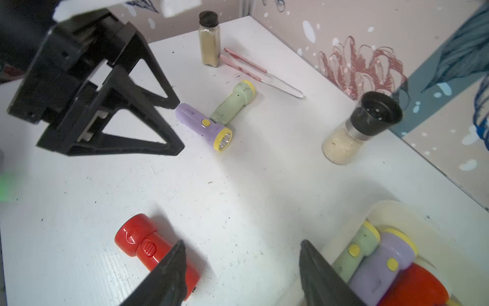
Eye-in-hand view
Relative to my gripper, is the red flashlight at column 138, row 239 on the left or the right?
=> left
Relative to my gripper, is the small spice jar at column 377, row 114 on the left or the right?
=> right
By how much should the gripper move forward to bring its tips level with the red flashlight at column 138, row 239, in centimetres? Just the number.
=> 9.0
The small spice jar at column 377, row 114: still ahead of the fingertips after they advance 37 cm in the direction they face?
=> nope
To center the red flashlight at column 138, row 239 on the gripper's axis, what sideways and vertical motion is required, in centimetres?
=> left 14.0 / down 11.0
